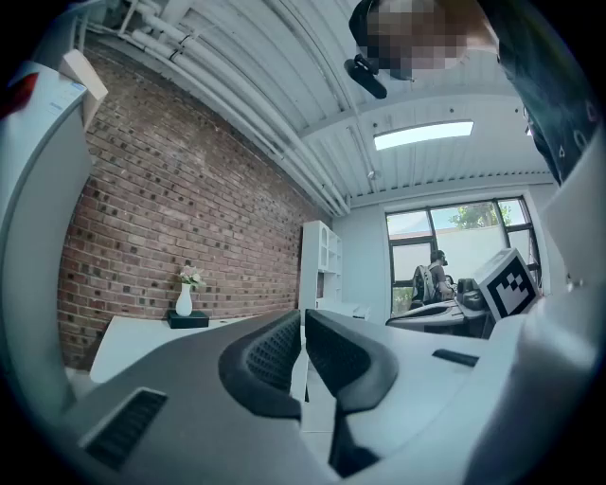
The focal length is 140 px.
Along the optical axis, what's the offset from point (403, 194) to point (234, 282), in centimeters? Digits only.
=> -135
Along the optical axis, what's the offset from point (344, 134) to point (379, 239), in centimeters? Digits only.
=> 101
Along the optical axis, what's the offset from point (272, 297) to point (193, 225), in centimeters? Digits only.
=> -60
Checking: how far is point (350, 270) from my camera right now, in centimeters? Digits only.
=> 279
